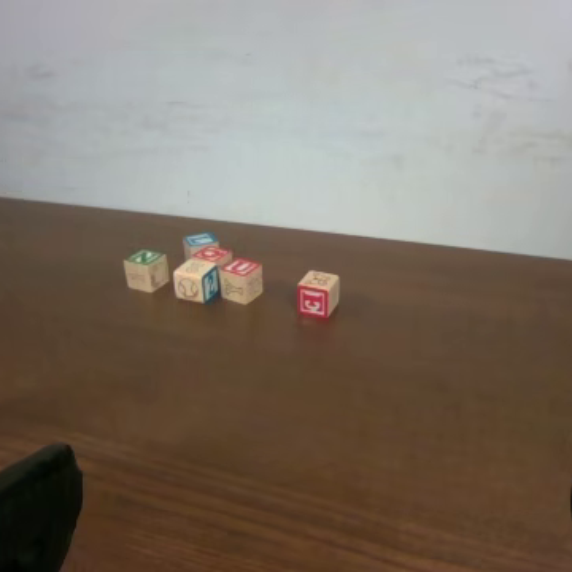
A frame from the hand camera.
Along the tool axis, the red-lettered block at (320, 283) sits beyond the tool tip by 14 in.
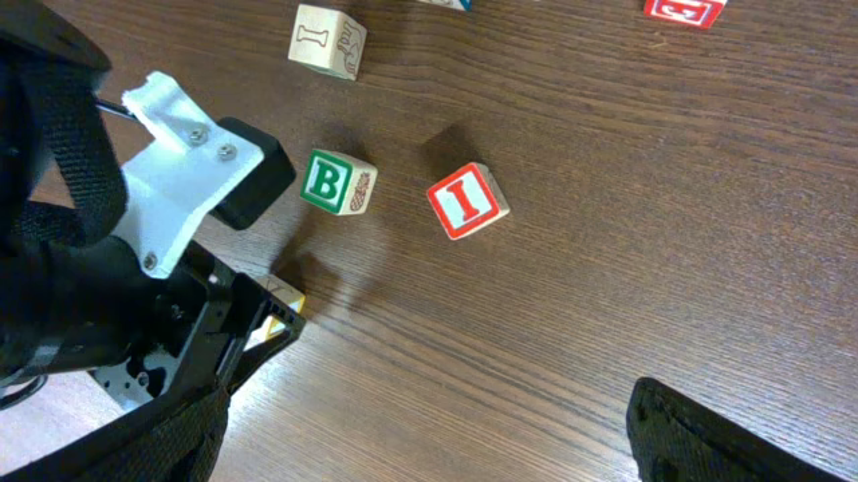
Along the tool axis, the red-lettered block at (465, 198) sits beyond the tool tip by 5 in.
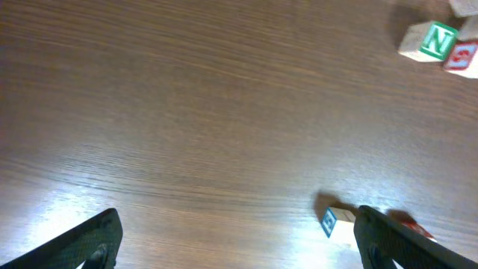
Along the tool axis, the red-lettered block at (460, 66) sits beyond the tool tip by 7 in.
